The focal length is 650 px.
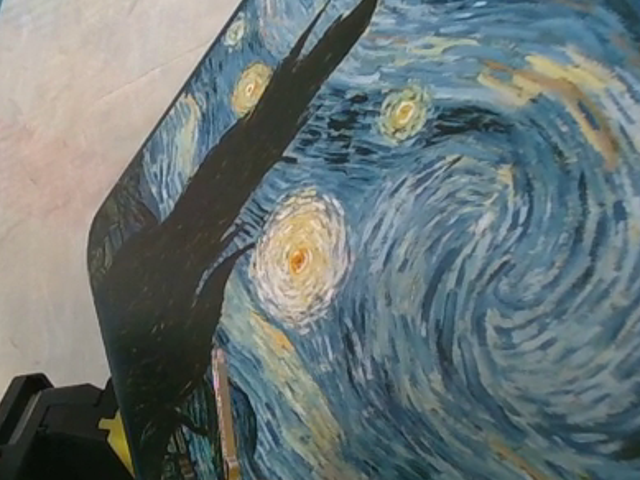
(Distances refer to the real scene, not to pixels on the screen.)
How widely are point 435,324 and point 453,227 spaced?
0.014 metres

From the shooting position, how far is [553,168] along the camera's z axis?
8.5 centimetres

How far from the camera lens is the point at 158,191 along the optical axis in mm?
148

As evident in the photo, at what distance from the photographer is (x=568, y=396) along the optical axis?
0.252 ft

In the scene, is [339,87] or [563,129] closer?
[563,129]

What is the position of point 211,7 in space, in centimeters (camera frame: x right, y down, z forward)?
(-4.9, -10.5, 29.3)

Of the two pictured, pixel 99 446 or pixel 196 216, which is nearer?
pixel 196 216

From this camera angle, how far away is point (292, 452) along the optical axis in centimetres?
10.3

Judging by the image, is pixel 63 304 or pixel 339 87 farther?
pixel 63 304

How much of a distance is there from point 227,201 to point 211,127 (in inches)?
0.77

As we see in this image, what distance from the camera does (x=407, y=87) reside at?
10.4 cm

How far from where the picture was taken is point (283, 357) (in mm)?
109

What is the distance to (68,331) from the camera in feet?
1.052

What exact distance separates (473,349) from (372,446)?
0.068 ft

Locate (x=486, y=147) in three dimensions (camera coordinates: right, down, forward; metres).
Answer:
(0.022, -0.012, 0.092)

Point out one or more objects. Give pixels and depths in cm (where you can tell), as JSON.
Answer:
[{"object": "lid", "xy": [500, 293], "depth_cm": 8.5}, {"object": "thin grey key", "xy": [226, 433]}]

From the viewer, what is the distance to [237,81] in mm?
135

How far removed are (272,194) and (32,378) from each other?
0.408ft
